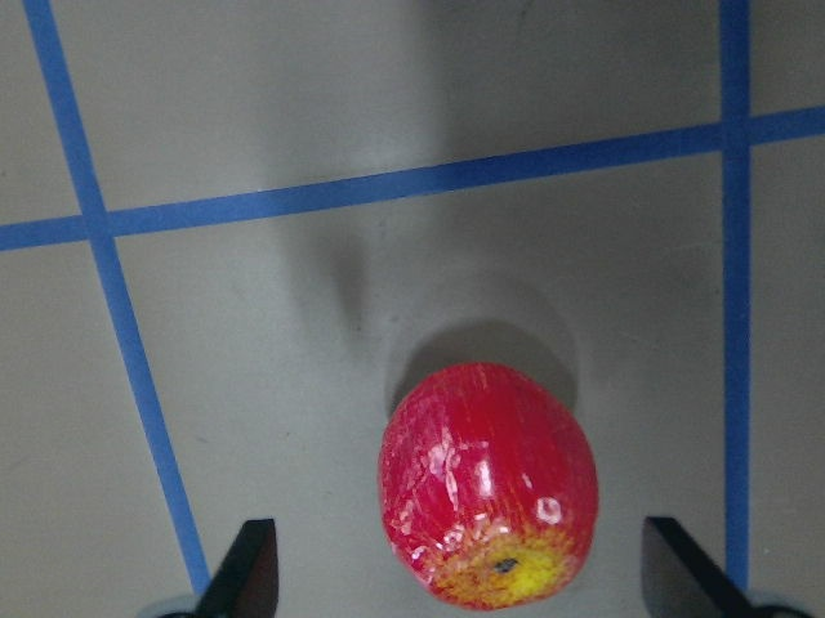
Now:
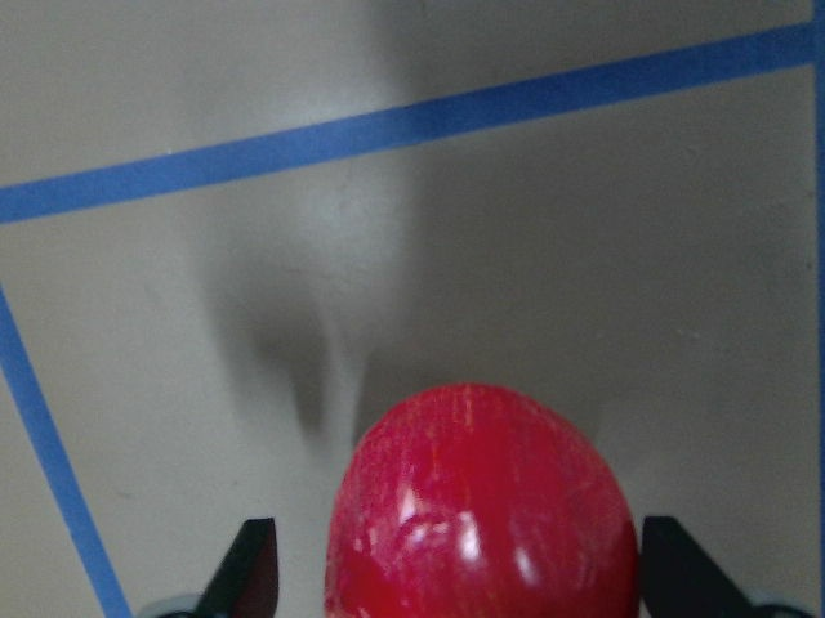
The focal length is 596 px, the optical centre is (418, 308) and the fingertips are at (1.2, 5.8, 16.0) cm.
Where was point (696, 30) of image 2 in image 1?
[639, 125]
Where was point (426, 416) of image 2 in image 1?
[454, 383]
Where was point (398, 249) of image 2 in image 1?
[423, 266]
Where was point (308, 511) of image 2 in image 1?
[343, 457]
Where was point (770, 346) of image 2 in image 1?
[689, 348]
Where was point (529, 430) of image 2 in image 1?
[525, 392]
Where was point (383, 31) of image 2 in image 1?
[420, 115]
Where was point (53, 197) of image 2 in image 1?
[170, 217]
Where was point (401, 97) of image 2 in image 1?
[430, 160]
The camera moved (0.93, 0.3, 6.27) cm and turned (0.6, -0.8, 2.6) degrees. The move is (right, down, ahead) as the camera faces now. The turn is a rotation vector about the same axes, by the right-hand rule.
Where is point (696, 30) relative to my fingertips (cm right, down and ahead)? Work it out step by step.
Match in image 1: (639, 125)
Lens distortion: small
With the camera's turn undone = (639, 125) rotated by (-0.6, 0.8, -2.6) degrees = (639, 121)
Disparity in y = 121 - 30 = 91 px
Pixels from centre = 121 - 308 = -187 px
Depth = (focal length * move down - pixels from centre * move ahead) / disparity = (596 * 0.3 - (-187) * 6.27) / 91 = (178.8 - (-1172.49)) / 91 = 1351.29 / 91 = 14.8 cm
Right of the camera = (x - centre x) * depth / focal length = (696 - 418) * 14.8 / 596 = 6.9 cm
Down from the camera = (y - centre y) * depth / focal length = (30 - 308) * 14.8 / 596 = -6.9 cm
Offset = (right, down, depth) - fingertips = (6.9, -6.9, 14.8) - (1.2, 5.8, 16.0) = (5.7, -12.7, -1.2) cm
Between the fingers? no
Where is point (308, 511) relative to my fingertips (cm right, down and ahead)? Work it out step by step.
Match in image 1: (343, 457)
Lens distortion: small
With the camera's turn undone = (343, 457) rotated by (-0.6, 0.8, -2.6) degrees = (358, 466)
Disparity in x = 358 - 308 = 50 px
Pixels from centre = 358 - 418 = -60 px
Depth = (focal length * move right - pixels from centre * move ahead) / disparity = (596 * 0.93 - (-60) * 6.27) / 50 = (554.28 - (-376.2)) / 50 = 930.48 / 50 = 18.6 cm
Right of the camera = (x - centre x) * depth / focal length = (308 - 418) * 18.6 / 596 = -3.4 cm
Down from the camera = (y - centre y) * depth / focal length = (511 - 308) * 18.6 / 596 = 6.3 cm
Offset = (right, down, depth) - fingertips = (-3.4, 6.3, 18.6) - (1.2, 5.8, 16.0) = (-4.6, 0.5, 2.6) cm
Between the fingers? no
